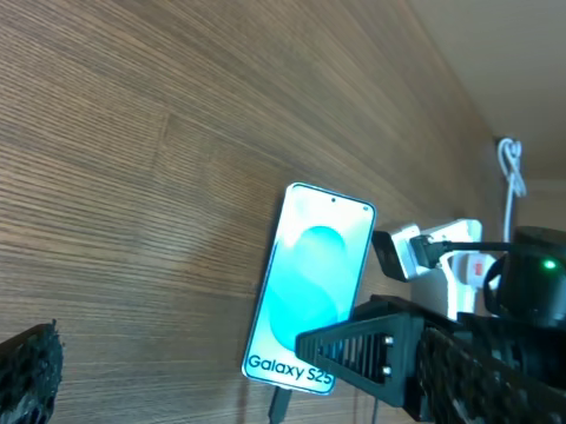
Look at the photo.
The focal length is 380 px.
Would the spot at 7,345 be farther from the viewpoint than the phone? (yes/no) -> no
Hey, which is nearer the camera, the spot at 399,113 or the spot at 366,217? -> spot at 366,217
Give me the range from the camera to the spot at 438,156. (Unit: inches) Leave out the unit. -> 22.4
